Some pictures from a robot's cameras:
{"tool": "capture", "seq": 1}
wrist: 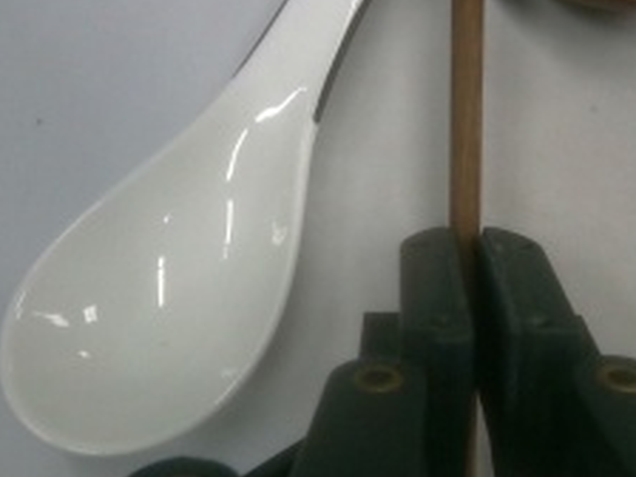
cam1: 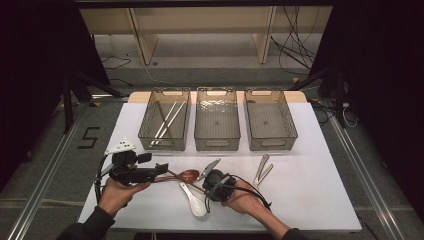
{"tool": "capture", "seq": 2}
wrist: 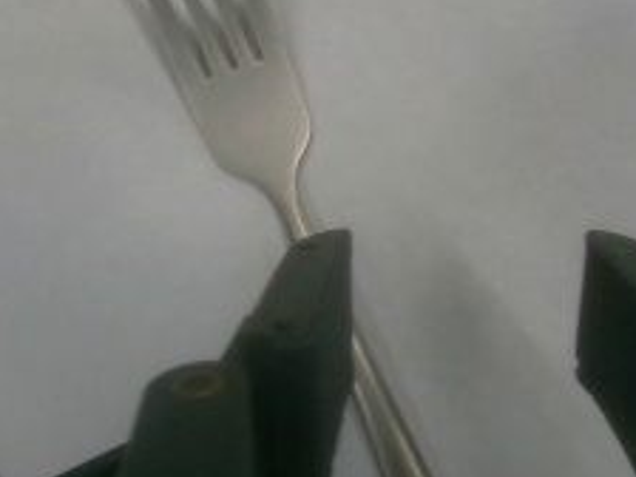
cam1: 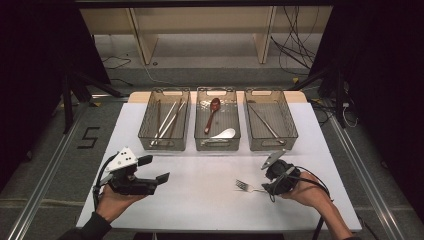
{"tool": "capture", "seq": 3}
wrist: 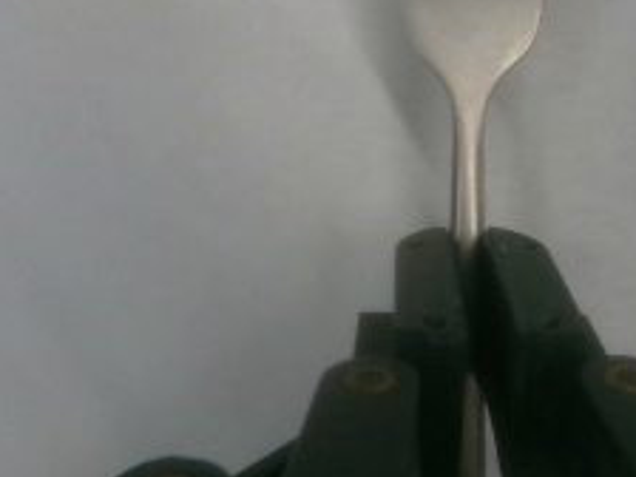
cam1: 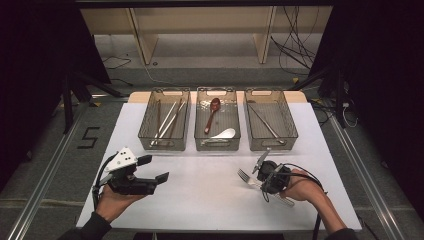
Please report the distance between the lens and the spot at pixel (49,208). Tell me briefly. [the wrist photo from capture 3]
Depth: 13.2cm.
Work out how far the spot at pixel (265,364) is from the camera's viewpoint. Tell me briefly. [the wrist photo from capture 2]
7.2cm, roughly.
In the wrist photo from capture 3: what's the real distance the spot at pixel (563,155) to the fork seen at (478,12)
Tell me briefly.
Straight line: 4.8cm.
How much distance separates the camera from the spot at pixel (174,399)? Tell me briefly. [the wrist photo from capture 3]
I'd say 13.3cm.
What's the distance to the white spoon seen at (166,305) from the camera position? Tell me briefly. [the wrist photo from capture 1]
The depth is 11.2cm.
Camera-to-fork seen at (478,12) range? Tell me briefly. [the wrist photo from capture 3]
Estimated at 8.3cm.
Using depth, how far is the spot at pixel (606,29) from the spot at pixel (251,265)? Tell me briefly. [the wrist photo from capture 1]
Around 8.6cm.
